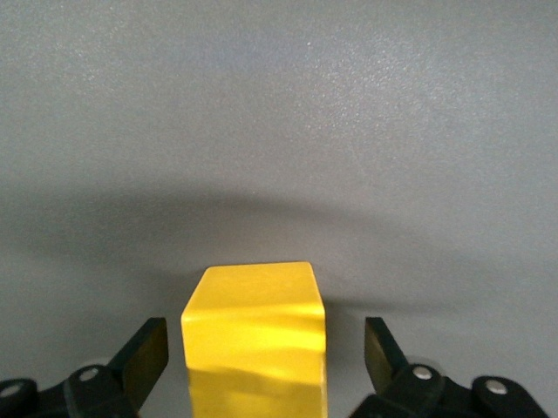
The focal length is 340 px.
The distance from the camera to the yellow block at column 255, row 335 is 11.3 cm.
